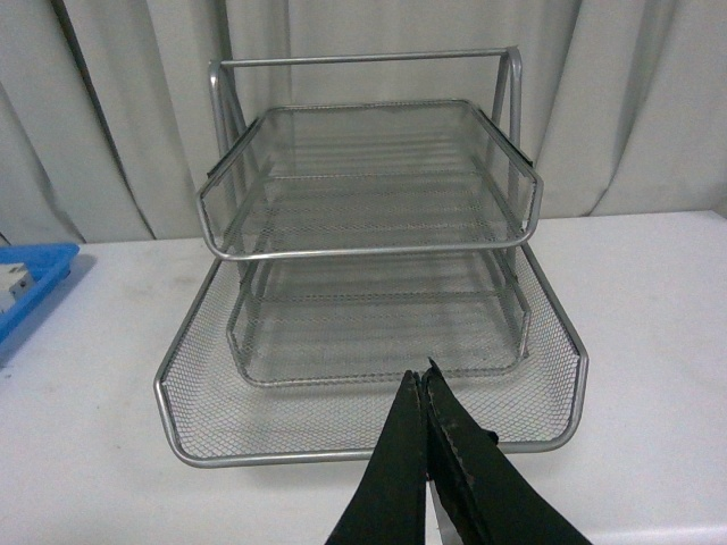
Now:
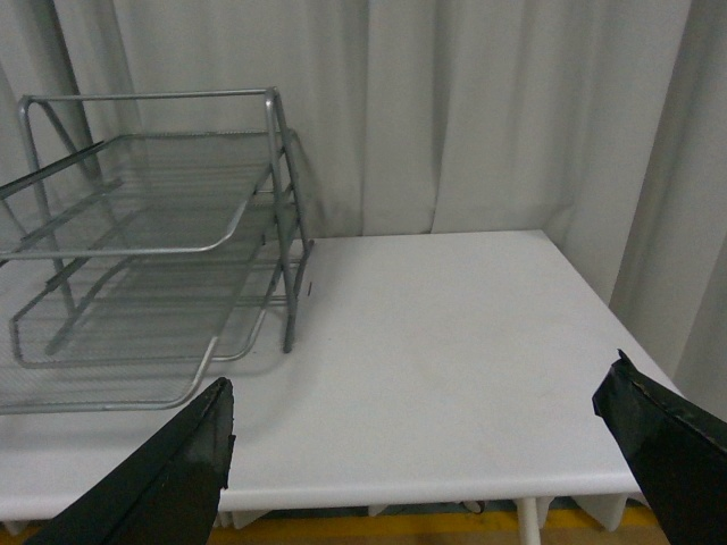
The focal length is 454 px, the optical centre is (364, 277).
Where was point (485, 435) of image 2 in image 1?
hidden
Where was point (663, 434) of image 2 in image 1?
on the gripper
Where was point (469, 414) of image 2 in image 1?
hidden
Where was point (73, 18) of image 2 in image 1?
out of view
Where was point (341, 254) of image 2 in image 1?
hidden
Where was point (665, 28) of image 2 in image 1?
out of view
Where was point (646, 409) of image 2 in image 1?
on the gripper
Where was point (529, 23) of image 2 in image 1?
out of view
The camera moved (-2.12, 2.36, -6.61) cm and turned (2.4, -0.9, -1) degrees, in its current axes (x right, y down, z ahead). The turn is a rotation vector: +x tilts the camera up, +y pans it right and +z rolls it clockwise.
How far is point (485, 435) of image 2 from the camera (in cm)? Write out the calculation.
Same point in image 1: hidden, so can't triangulate
Estimated depth ≈ 41.1 cm
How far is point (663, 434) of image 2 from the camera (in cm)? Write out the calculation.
Same point in image 1: it moves with the camera, so can't triangulate
Estimated depth ≈ 8.1 cm
